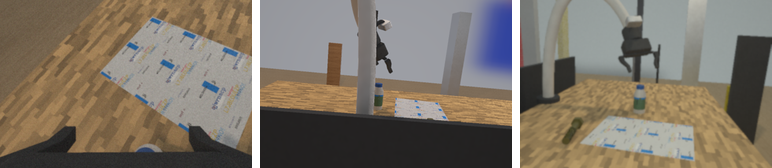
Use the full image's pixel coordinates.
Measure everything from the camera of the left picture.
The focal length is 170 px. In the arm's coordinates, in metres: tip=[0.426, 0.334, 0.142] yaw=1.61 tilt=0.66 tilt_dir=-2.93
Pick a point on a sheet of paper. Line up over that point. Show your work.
Sheet of paper: at (189, 79)
Where the gripper would land, going straight down: (145, 146)
Gap right in the image ≈ 0.082 m
Gap up in the image ≈ 0.133 m
Image right, in the arm's axes = (cos(yaw), sin(yaw)) = (cos(1.61), sin(1.61)) = (-0.039, 0.999)
Image up, in the arm's axes = (-sin(yaw), cos(yaw)) = (-0.999, -0.039)
Move = gap right · image right + gap up · image up = 0.082 · (-0.039, 0.999) + 0.133 · (-0.999, -0.039) = (-0.136, 0.077) m
New position = tip + move = (0.426, 0.334) + (-0.136, 0.077) = (0.290, 0.411) m
Distance to move = √((-0.136)² + 0.077²) = 0.156 m
Already lined up (within 0.02 m)? 0.156 ≥ 0.02, so no
